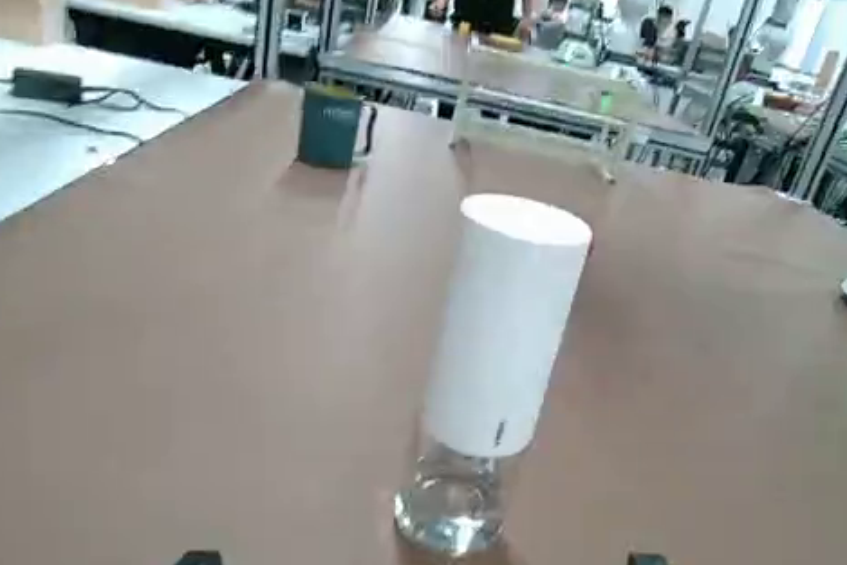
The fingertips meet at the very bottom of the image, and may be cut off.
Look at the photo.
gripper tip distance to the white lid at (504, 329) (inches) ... 7
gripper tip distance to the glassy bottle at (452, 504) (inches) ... 8
